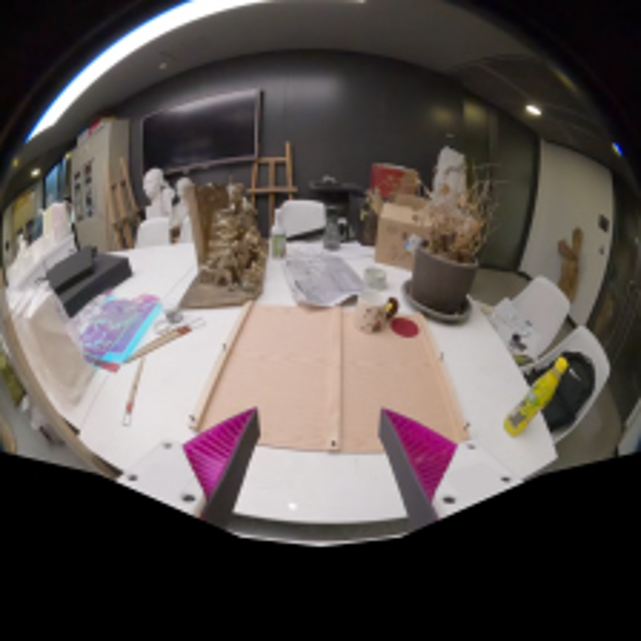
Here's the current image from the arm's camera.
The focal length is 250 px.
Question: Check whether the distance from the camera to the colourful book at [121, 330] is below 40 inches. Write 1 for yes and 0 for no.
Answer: 1

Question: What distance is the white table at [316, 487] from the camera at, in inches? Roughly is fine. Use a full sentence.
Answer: Relative to the camera, the white table at [316, 487] sits at a depth of 14 inches.

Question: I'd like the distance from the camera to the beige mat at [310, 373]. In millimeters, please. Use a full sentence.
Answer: From where the picture was taken, the beige mat at [310, 373] is about 571 millimeters away.

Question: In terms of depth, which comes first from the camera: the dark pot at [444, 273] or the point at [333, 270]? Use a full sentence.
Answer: Of the dark pot at [444, 273] and the point at [333, 270], the one in front from the camera's view is the dark pot at [444, 273].

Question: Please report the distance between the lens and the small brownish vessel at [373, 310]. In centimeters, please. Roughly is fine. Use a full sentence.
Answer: The z-distance from the camera to the small brownish vessel at [373, 310] is 66 centimeters.

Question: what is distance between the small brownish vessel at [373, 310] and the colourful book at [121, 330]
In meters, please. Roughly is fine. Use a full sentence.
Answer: The vector from the small brownish vessel at [373, 310] to the colourful book at [121, 330] has a length of 0.77 meters.

